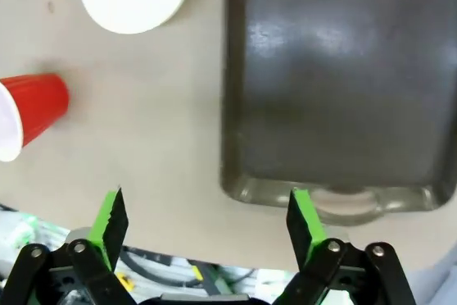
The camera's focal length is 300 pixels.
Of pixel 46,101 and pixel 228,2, pixel 46,101 is higher.
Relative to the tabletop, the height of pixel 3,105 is 10.2 cm.
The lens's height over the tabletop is 30.3 cm.
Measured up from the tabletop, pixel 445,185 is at 1.5 cm.
